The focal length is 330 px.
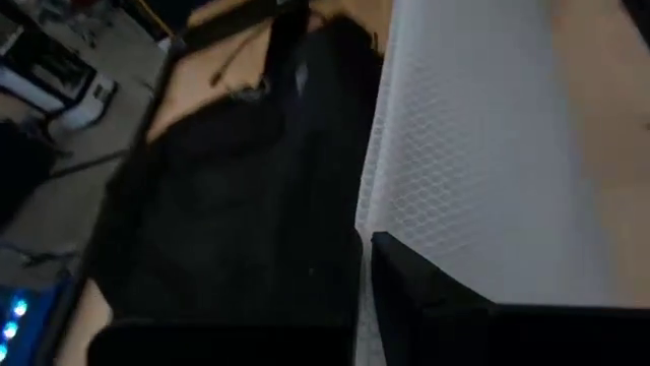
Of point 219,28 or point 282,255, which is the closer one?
point 282,255

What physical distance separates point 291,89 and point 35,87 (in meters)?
3.53

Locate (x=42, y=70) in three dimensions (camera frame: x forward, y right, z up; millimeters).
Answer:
(2909, -2551, 1029)

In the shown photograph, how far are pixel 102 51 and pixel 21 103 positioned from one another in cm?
128.4

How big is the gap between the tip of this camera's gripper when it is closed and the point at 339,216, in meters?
0.26

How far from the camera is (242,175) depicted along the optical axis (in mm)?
472

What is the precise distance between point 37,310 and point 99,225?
94.4 cm

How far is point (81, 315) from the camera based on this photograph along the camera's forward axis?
1.595 feet

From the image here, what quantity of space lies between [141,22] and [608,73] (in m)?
3.46

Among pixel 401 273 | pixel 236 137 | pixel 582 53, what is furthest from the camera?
pixel 236 137

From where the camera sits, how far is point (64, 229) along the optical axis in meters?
2.49

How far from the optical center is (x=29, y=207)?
9.599ft

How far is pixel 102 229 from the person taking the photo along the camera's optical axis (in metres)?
0.56

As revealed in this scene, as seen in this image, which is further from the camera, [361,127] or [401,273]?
[361,127]

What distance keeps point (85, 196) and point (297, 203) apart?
9.432 feet

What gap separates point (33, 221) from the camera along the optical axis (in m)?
2.77

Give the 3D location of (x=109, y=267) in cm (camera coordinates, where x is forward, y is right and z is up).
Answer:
(50.4, -33.8, -12.7)

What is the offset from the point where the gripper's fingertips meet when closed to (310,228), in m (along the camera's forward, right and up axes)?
(0.270, -0.030, -0.030)

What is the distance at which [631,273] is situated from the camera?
0.778ft

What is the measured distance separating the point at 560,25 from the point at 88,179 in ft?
10.64

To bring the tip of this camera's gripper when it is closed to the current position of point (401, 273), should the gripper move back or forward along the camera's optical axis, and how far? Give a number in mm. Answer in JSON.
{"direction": "back", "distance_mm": 39}

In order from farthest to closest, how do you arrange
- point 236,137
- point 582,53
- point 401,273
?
point 236,137 > point 582,53 > point 401,273

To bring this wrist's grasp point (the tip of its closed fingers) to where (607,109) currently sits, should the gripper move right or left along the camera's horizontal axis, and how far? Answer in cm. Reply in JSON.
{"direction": "right", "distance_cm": 24.6}

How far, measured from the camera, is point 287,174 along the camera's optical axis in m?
0.43

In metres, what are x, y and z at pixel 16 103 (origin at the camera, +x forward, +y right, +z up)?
(3.153, -3.008, 0.800)

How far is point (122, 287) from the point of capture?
1.549 ft

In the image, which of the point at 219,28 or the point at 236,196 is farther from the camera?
the point at 219,28
